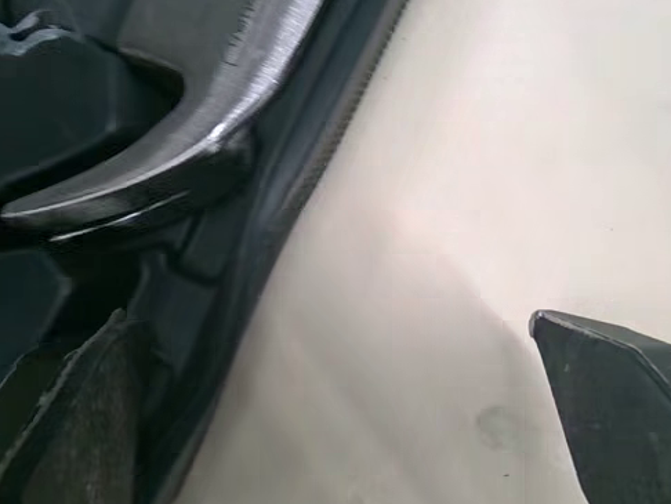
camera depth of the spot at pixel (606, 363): 0.08 m
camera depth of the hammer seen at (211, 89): 0.11 m
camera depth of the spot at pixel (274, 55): 0.11 m
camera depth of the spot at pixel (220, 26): 0.11 m
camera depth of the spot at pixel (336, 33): 0.11 m
